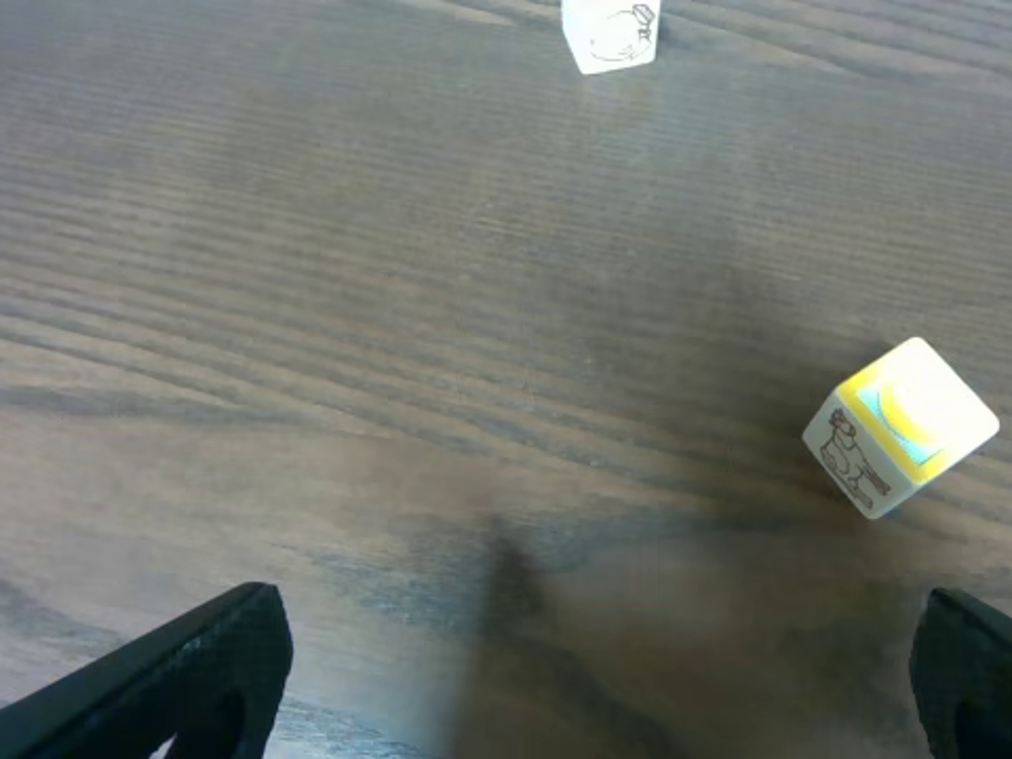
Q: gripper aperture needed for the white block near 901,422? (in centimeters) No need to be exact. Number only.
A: 4
